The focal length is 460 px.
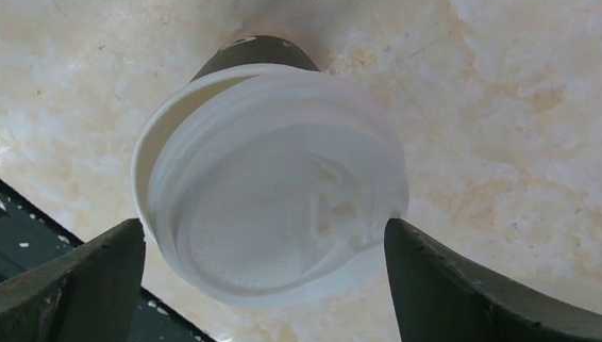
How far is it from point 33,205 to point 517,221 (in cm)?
31.3

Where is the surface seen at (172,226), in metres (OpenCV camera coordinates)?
(-0.039, 0.017, 0.138)

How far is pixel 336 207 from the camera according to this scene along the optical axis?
14.7cm

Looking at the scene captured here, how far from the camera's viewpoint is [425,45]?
249 millimetres

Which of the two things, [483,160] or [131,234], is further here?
[483,160]

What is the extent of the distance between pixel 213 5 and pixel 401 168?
5.55 inches

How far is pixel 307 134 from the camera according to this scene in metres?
0.130

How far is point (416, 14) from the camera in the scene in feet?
0.790

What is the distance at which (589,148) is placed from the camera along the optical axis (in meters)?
0.289

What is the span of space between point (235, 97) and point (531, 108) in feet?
0.685

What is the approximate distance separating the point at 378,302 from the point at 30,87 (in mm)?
265

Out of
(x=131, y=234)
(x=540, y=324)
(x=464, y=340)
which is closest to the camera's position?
(x=540, y=324)

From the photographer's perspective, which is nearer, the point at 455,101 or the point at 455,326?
the point at 455,326

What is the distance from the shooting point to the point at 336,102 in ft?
0.441

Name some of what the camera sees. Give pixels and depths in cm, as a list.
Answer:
- white lid (277, 185): 13.7 cm

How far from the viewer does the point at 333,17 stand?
9.38 inches

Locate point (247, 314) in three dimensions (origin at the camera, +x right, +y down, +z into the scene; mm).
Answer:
(-40, 104, 335)

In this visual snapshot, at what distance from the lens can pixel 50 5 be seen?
0.223 metres
